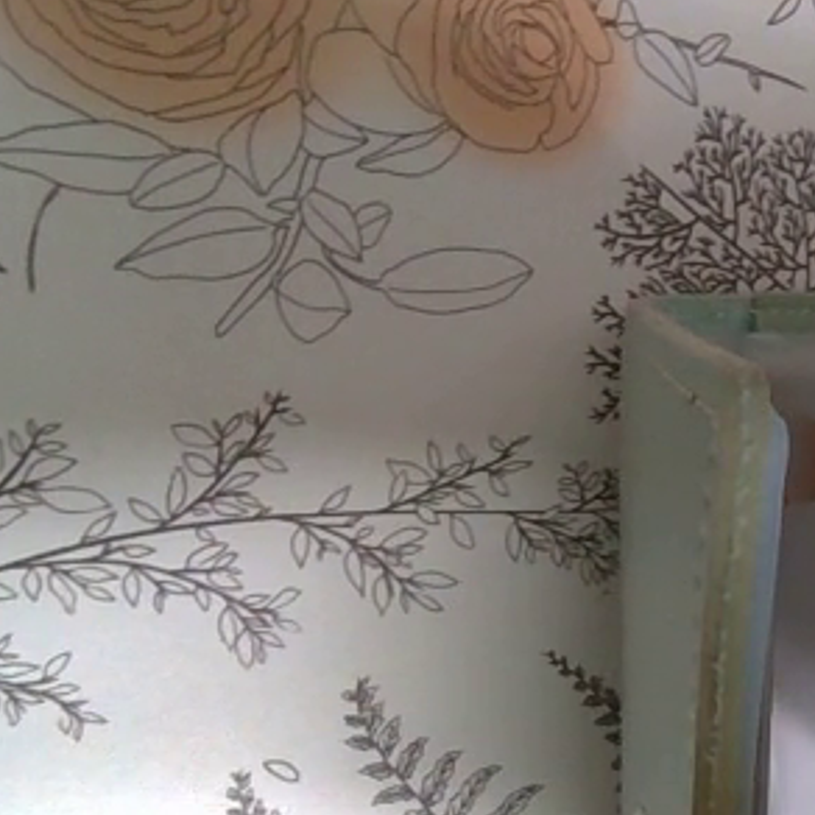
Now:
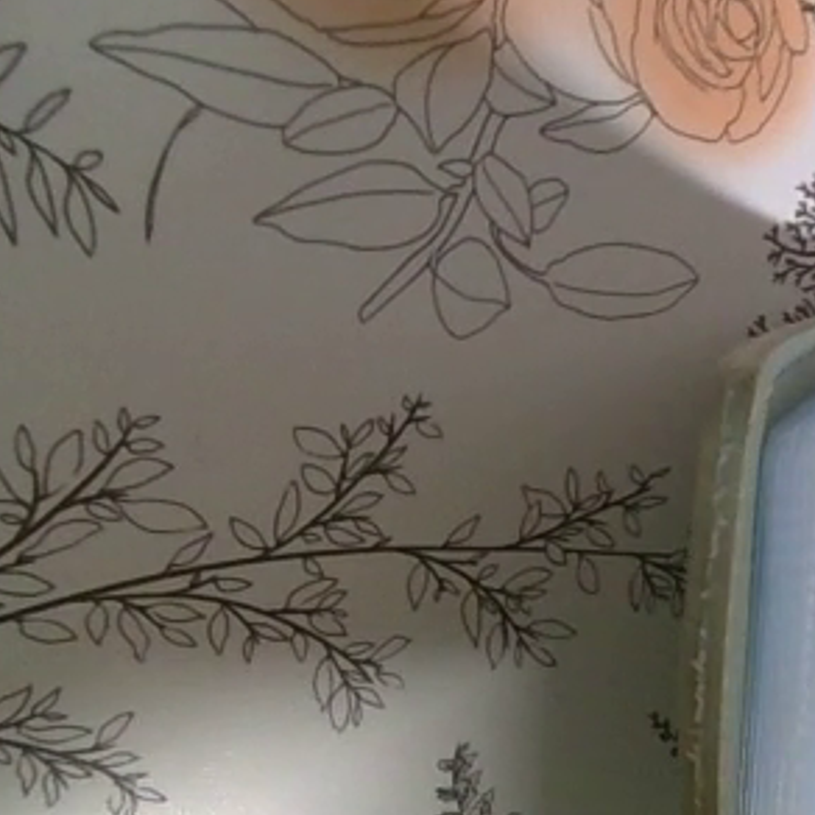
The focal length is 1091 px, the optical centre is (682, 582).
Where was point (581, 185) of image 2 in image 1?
[403, 204]
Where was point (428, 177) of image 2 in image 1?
[260, 215]
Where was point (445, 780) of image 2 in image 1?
[351, 708]
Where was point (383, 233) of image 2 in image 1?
[227, 264]
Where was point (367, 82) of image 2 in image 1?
[194, 148]
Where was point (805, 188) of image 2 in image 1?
[632, 179]
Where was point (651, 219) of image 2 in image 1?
[476, 224]
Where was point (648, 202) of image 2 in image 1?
[471, 210]
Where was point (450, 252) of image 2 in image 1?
[289, 273]
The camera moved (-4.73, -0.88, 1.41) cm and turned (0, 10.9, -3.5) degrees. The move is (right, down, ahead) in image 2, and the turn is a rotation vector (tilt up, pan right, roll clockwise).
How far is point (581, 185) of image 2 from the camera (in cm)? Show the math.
Match in image 1: (403, 204)
Lens distortion: small
Corrected for the turn = (403, 204) rotated by (0, -10.9, 3.5) degrees = (194, 154)
Parallax in x = 194 - 581 = -387 px
Pixels from centre = 194 - 682 = -488 px
Depth = (focal length · move right - pixels from centre · move ahead) / parallax = (1091 · (-4.73) - (-488) · 1.41) / (-387) = (-5160.43 - (-688.08)) / (-387) = -4472.35 / (-387) = 11.6 cm
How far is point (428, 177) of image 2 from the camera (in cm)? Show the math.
Match in image 1: (260, 215)
Lens distortion: small
Corrected for the turn = (260, 215) rotated by (0, -10.9, 3.5) degrees = (26, 145)
Parallax in x = 26 - 428 = -402 px
Pixels from centre = 26 - 682 = -656 px
Depth = (focal length · move right - pixels from centre · move ahead) / parallax = (1091 · (-4.73) - (-656) · 1.41) / (-402) = (-5160.43 - (-924.96)) / (-402) = -4235.47 / (-402) = 10.5 cm
